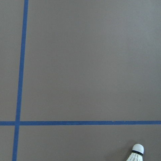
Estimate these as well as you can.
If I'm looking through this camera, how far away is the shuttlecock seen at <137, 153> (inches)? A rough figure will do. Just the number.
15

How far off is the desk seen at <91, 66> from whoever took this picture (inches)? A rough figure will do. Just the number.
17

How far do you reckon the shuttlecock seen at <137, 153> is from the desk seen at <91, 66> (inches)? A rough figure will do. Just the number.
10

